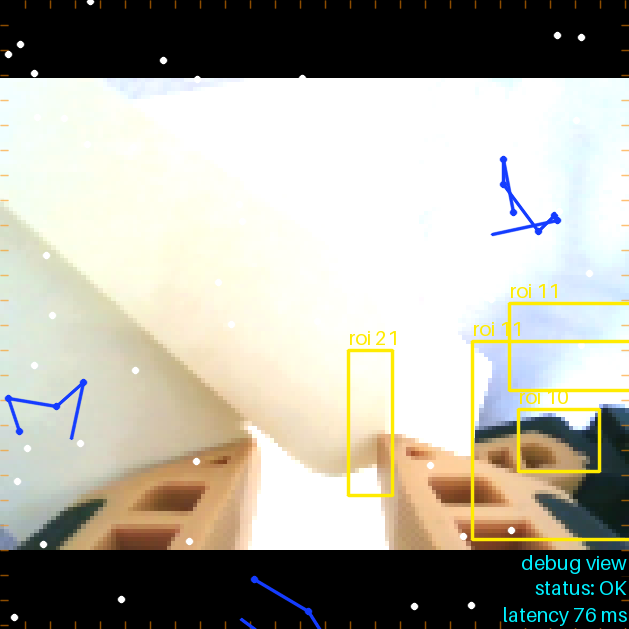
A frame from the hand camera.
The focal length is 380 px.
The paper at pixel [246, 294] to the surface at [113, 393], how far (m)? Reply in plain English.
Around 0.029m.

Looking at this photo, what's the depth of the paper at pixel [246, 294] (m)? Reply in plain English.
0.070m, roughly.

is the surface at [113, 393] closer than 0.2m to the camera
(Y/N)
Y

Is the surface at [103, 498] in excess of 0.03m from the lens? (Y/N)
Y

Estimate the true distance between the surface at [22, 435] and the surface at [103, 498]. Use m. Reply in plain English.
That's roughly 0.017m.

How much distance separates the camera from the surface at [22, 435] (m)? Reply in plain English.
Estimated at 0.061m.

